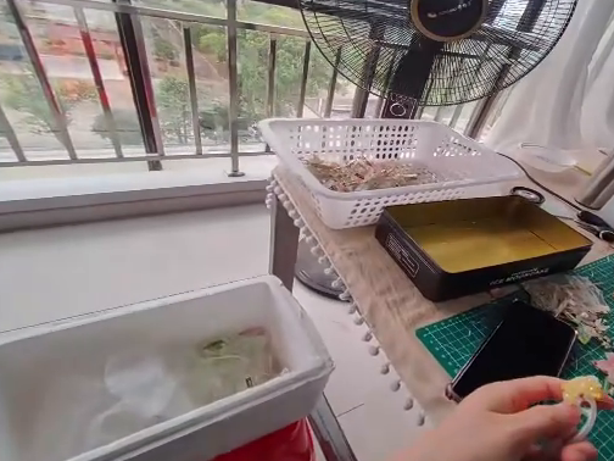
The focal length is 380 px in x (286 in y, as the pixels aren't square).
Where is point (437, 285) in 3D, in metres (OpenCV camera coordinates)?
(0.134, 0.078, 0.386)

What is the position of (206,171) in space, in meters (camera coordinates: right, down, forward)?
(-0.375, -0.313, 1.668)

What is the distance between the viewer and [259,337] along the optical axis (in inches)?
25.38

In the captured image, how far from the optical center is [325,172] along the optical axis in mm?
615

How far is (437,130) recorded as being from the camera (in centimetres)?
66.5

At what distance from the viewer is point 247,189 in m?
1.308

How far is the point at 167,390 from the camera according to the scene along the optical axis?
48.2 centimetres

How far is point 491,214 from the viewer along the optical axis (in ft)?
1.856

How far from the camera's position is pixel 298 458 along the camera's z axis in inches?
25.29

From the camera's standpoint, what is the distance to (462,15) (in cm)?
87.5

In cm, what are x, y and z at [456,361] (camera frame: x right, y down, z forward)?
(13.9, 16.4, 35.0)

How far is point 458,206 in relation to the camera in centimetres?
58.4
